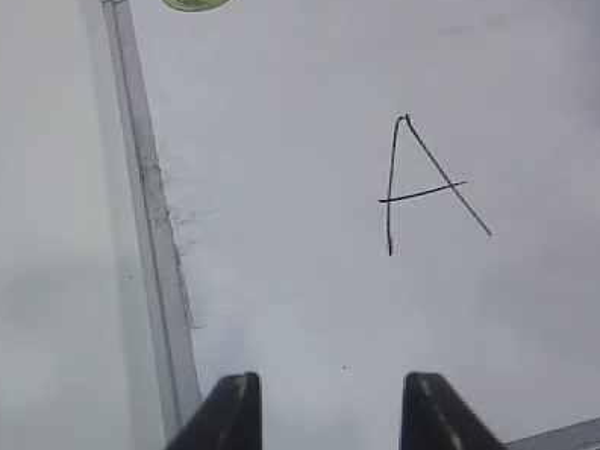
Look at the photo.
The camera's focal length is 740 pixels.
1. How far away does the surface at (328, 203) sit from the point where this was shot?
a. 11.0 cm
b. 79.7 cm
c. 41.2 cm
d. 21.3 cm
c
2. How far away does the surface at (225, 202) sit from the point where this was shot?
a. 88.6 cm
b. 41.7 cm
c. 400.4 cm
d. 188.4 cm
b
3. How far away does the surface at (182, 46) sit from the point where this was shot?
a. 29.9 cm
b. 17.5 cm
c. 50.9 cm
c
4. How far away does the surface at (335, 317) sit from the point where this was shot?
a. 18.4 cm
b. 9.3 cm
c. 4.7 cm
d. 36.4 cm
d
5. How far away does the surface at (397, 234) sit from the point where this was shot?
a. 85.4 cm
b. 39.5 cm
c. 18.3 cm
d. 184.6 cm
b
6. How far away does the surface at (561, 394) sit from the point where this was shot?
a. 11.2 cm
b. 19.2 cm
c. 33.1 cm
c
